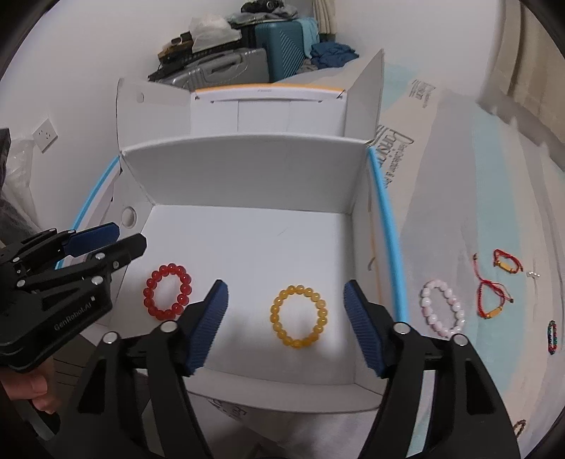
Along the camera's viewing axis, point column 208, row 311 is 0.085 metres out.
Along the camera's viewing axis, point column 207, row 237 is 0.290 metres out.
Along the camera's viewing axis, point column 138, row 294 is 0.241 metres out.
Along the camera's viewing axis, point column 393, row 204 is 0.312 metres out.
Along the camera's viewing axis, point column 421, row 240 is 0.273 metres out.
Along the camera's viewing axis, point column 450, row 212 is 0.303 metres out.
